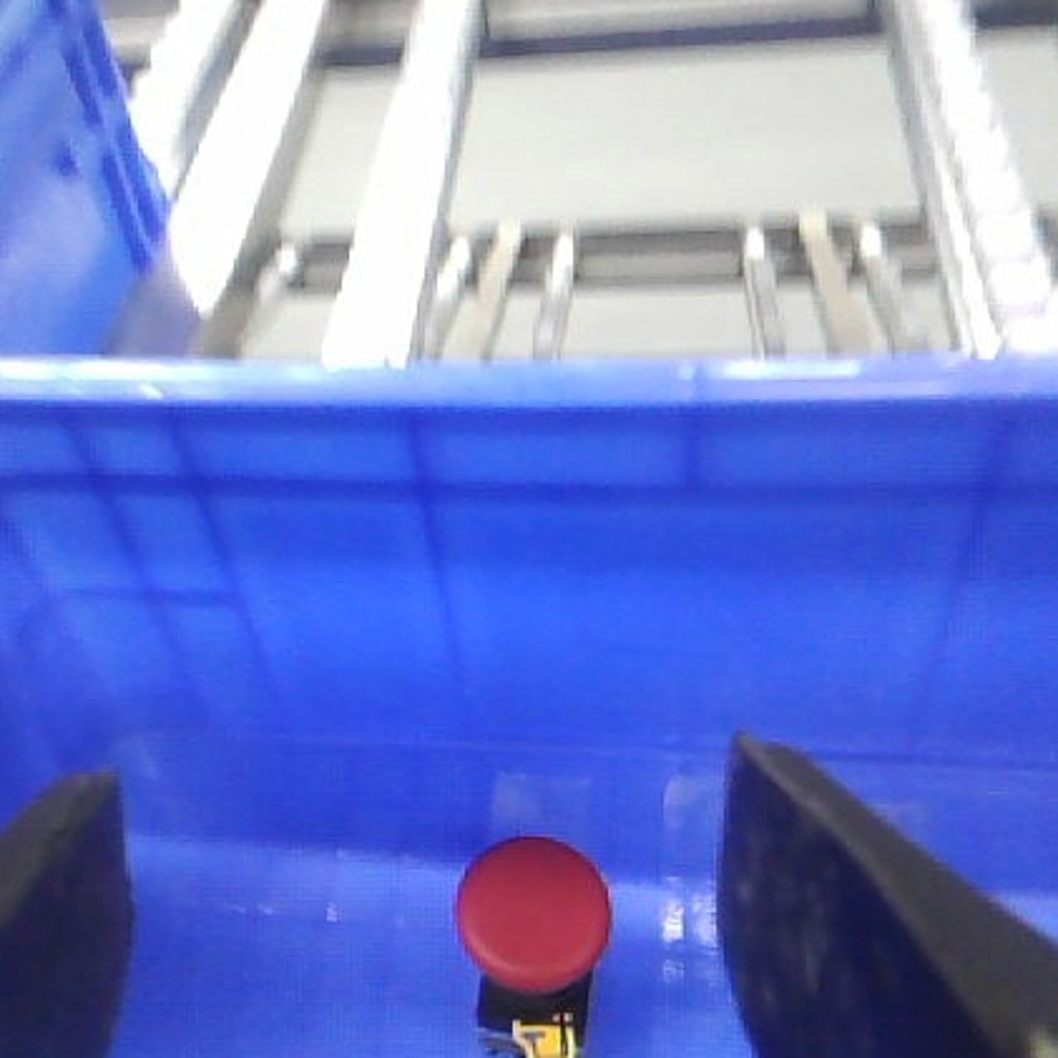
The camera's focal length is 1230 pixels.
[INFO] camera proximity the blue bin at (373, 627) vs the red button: the red button
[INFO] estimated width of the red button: 3.7 cm
